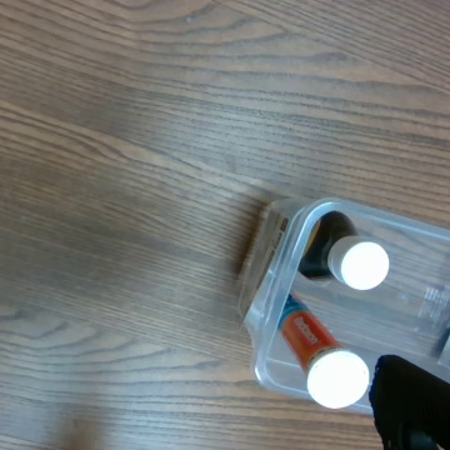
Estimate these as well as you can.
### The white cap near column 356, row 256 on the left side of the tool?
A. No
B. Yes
A.

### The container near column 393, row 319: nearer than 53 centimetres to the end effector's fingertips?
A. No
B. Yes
B.

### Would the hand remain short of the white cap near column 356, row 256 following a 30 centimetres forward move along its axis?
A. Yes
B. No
B.

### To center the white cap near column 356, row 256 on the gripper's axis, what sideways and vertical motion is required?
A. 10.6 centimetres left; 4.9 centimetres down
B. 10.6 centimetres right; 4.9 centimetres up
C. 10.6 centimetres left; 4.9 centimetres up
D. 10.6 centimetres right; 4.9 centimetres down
D.

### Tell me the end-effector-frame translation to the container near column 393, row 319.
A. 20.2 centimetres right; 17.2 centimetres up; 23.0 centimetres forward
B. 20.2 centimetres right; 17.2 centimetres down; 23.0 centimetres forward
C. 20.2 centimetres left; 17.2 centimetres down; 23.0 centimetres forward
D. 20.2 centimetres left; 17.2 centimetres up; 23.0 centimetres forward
B.

